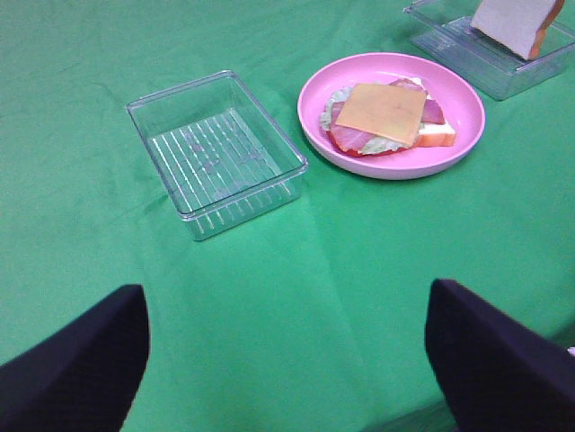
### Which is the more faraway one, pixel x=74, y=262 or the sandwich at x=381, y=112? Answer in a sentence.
The sandwich at x=381, y=112 is deeper.

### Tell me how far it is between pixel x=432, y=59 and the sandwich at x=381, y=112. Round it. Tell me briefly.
Just about 0.18 m.

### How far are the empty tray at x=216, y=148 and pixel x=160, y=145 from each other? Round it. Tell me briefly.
0.07 m or so.

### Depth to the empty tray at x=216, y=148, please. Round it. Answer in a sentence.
The depth is 0.52 m.

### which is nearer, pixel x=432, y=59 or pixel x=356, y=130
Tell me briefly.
Pixel x=356, y=130, it seems.

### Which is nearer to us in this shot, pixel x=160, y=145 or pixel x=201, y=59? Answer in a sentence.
Pretty sure it's pixel x=160, y=145.

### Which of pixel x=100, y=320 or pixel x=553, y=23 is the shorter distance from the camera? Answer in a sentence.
Pixel x=100, y=320 is closest.

